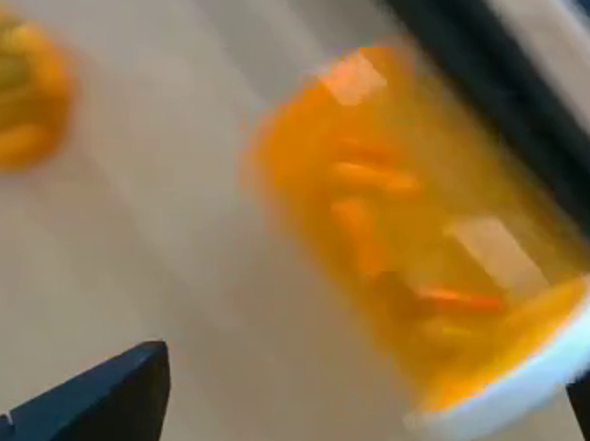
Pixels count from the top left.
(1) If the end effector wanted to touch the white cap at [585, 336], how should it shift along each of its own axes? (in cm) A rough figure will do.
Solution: right: 4, up: 1, forward: 0
